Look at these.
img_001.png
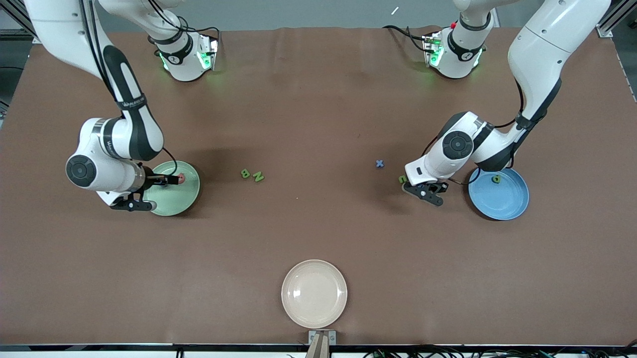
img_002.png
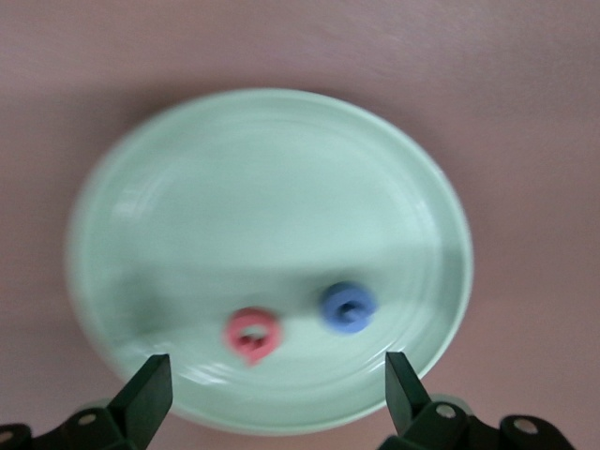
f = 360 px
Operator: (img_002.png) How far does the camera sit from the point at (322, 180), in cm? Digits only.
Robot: 18.2
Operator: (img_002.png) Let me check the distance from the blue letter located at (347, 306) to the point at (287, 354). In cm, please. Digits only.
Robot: 5.1
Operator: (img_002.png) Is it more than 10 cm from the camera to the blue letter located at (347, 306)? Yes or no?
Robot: Yes
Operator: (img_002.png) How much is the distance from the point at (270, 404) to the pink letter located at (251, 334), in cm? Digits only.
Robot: 4.9
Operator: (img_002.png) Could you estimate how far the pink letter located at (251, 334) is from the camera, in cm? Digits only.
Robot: 21.5
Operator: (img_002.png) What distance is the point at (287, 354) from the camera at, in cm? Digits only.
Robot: 22.4
